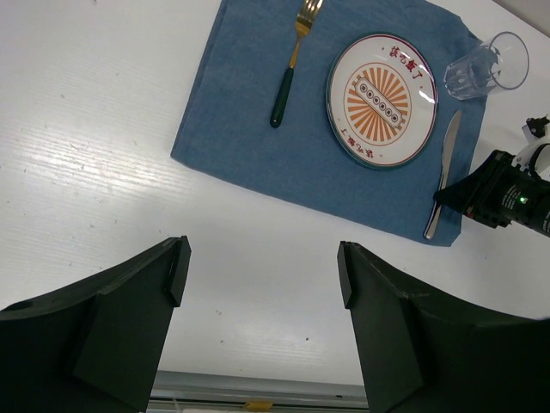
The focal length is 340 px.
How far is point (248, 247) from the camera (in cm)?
45.7
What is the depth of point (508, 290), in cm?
63.5
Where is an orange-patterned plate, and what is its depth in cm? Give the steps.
Position in the image: (381, 88)
Edges: (381, 33), (381, 167)
Apparent span = 167 − 33 = 134 px
Physical span ≈ 19.7 cm
Depth = focal length × physical span ÷ apparent span = 340 × 19.7 ÷ 134 = 50.0 cm
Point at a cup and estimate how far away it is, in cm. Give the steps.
Position in the image: (495, 68)
Edges: (475, 49), (500, 91)
Apparent span = √((500 − 475)² + (91 − 49)²) = 49 px
Physical span ≈ 7.9 cm
Depth = focal length × physical span ÷ apparent span = 340 × 7.9 ÷ 49 = 54.8 cm
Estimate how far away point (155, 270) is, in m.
0.118
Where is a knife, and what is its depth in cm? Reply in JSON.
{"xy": [451, 133], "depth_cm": 56.4}
